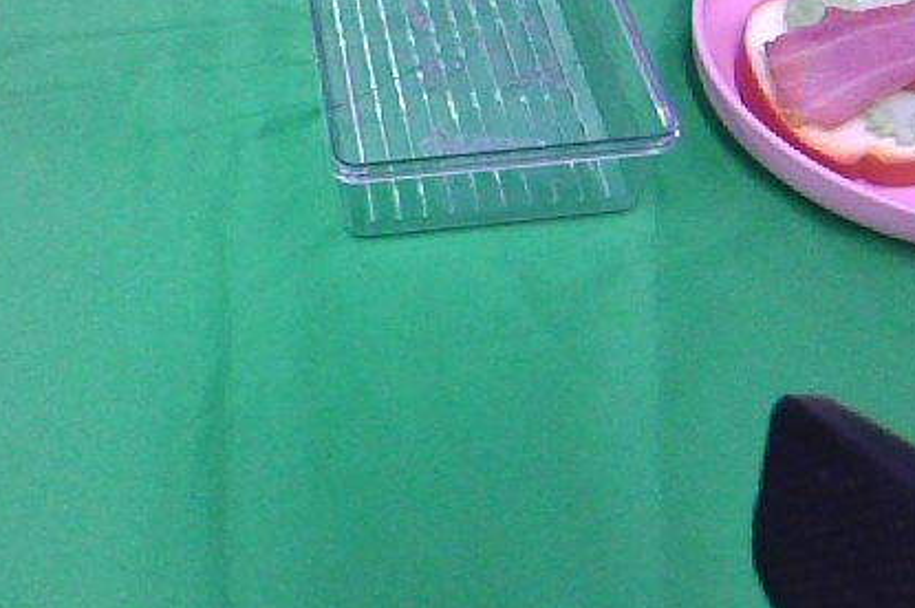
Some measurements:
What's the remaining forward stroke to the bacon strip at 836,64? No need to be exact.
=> 34 cm.
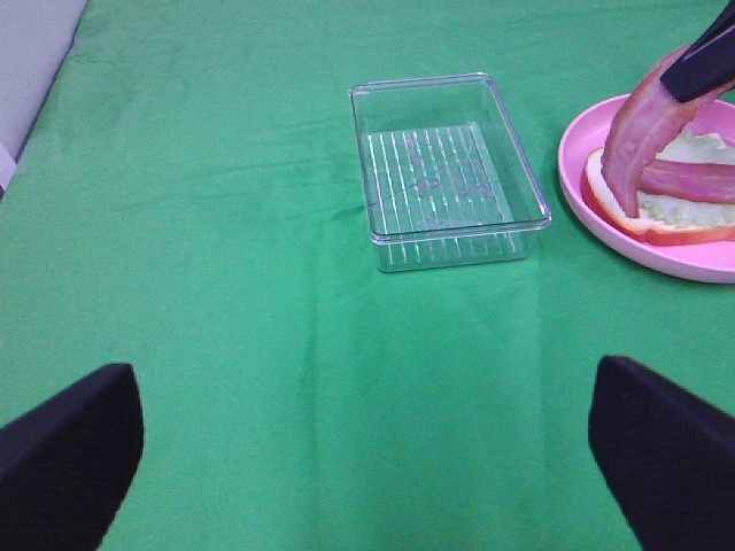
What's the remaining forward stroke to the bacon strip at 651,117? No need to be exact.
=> 28 cm.
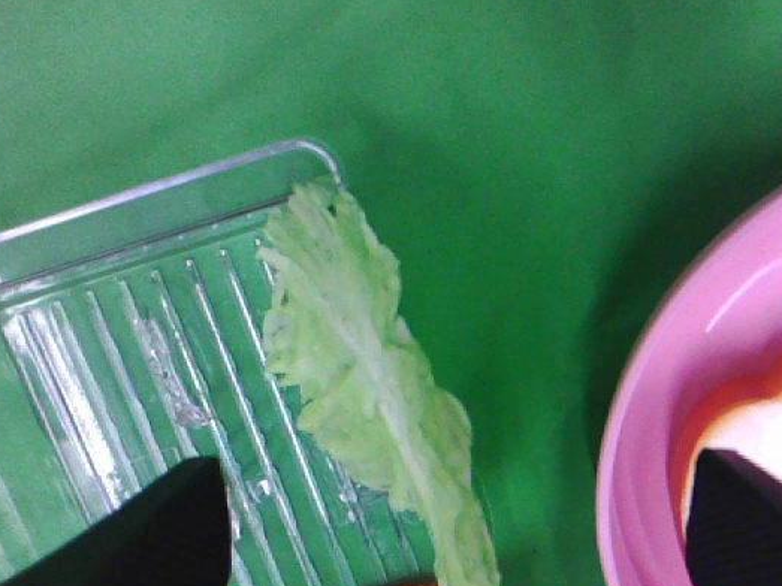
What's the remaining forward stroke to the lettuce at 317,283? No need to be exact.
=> 6 cm.
